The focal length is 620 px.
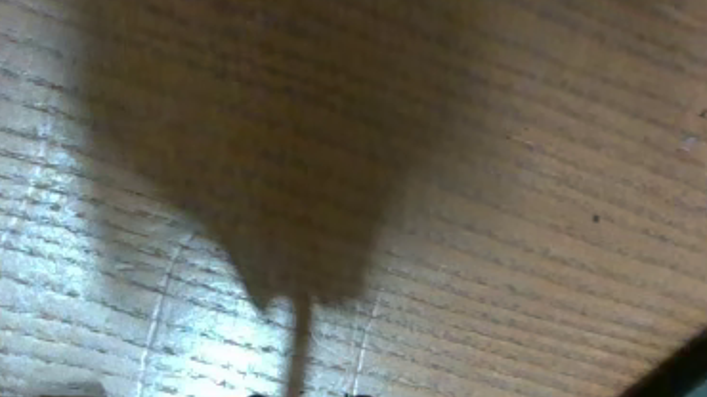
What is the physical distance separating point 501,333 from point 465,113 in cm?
4.4

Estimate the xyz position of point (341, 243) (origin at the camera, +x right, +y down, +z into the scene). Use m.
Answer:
(-0.002, 0.008, 0.106)

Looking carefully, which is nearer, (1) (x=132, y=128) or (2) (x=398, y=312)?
(1) (x=132, y=128)

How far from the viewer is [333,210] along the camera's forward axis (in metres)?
0.104

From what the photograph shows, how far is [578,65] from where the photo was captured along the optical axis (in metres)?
0.101

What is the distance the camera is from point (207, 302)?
10.6 centimetres

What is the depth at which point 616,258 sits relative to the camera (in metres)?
0.116

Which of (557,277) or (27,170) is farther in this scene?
(557,277)

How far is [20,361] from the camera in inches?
4.12

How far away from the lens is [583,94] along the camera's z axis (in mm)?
103

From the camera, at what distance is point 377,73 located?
0.096 meters

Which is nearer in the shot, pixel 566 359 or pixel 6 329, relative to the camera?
pixel 6 329

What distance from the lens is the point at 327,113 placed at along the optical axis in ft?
0.319

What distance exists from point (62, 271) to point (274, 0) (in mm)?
56

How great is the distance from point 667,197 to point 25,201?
10.9 centimetres

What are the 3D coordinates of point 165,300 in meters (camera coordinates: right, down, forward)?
(-0.032, 0.018, 0.105)

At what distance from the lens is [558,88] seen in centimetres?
10.2

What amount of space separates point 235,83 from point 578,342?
0.267ft

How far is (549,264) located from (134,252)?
0.073 m

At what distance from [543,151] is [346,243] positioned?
0.036 metres

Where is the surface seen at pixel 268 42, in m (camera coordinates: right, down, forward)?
(-0.013, -0.023, 0.092)
